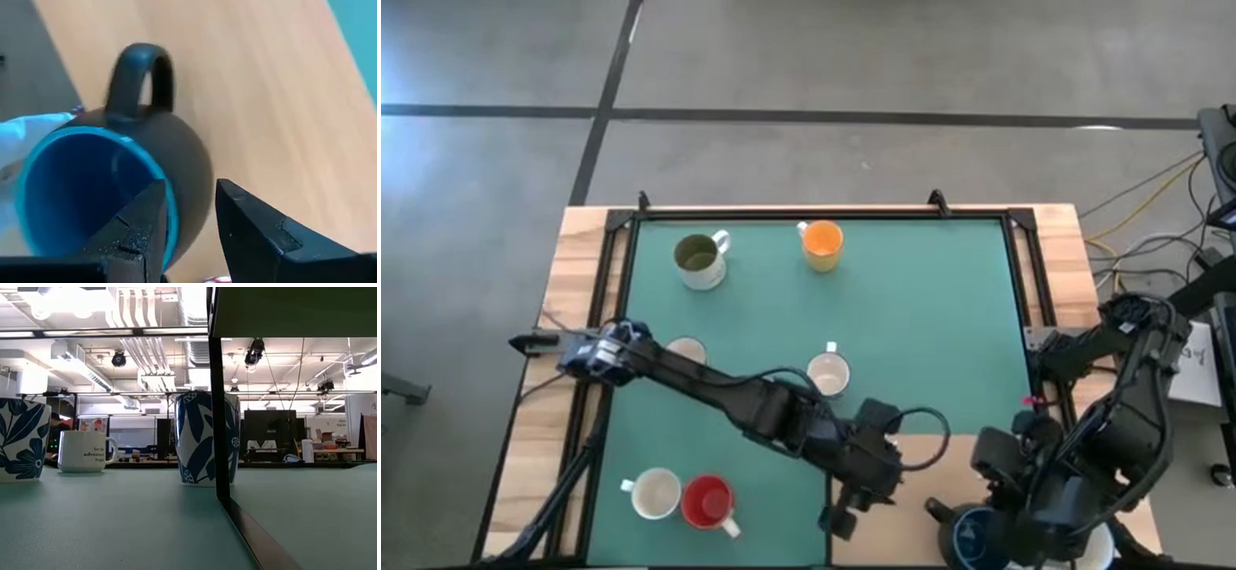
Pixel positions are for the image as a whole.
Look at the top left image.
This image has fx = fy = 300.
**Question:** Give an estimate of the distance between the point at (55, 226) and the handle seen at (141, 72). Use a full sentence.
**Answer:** The direct distance between the point at (55, 226) and the handle seen at (141, 72) works out to 0.101 metres.

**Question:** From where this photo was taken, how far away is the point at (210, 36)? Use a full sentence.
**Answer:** From where the picture was taken, the point at (210, 36) is about 0.223 metres away.

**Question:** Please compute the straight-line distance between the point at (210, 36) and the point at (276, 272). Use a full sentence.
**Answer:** Measured in 3D, the distance from the point at (210, 36) to the point at (276, 272) is 0.192 metres.

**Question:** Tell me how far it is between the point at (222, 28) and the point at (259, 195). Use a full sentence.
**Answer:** The straight-line distance between the point at (222, 28) and the point at (259, 195) is 0.128 metres.

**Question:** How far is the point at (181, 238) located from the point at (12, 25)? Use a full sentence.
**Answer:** The segment joining the point at (181, 238) and the point at (12, 25) has a length of 1.540 metres.

